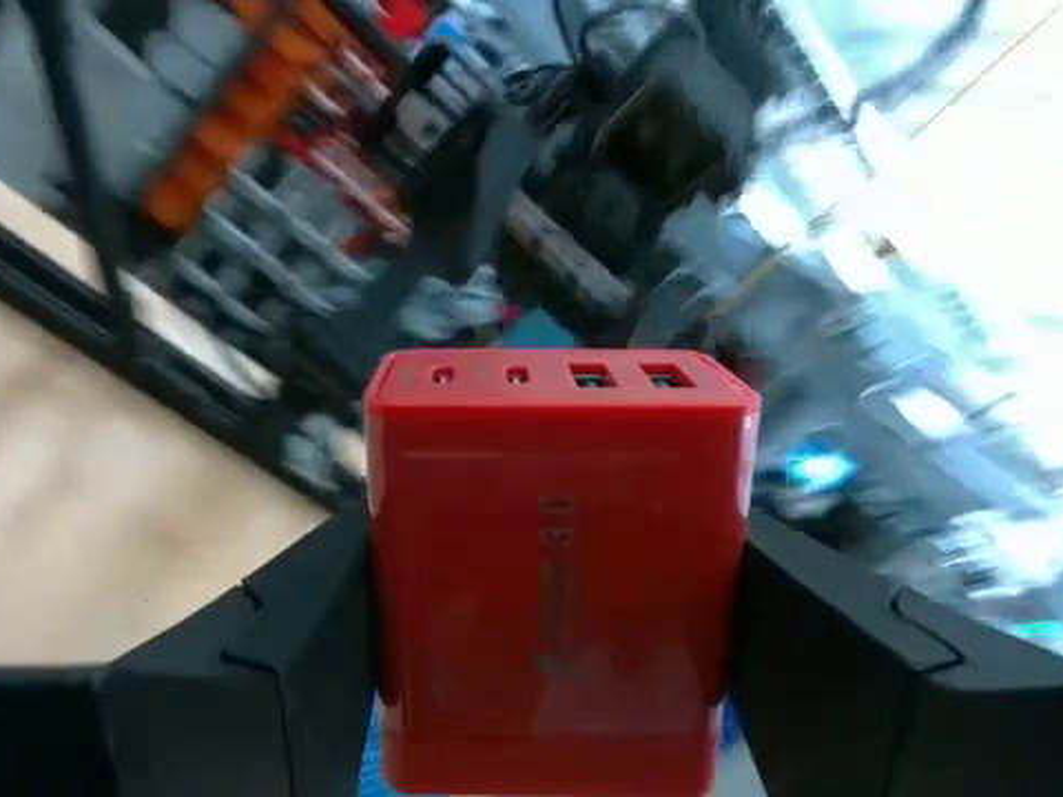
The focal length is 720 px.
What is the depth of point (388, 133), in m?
0.280
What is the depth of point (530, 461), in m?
0.081
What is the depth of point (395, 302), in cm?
62.3
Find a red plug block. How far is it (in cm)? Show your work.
Pixel: (563, 457)
Edge pixels: (375, 572), (734, 572)
Apparent size = 734 − 375 = 359 px
True size ≈ 4.3 cm
Depth = focal length × true size / apparent size = 720 × 4.3 / 359 = 8.6 cm
